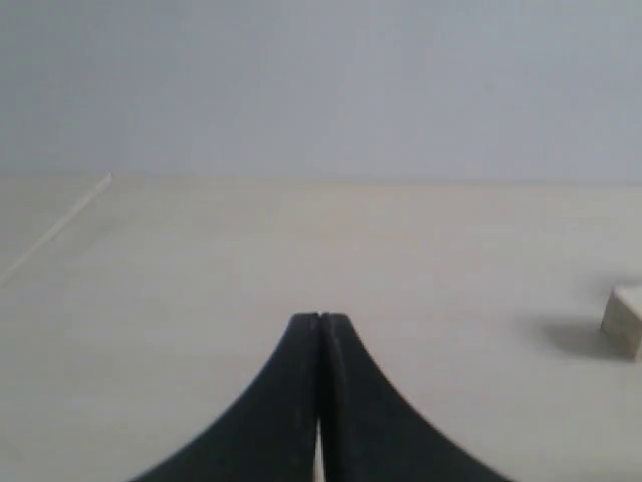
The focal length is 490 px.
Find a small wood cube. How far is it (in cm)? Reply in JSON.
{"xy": [623, 315], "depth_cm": 40.3}
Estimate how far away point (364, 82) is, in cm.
62.5
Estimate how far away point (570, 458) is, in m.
0.33
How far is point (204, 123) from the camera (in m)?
0.67
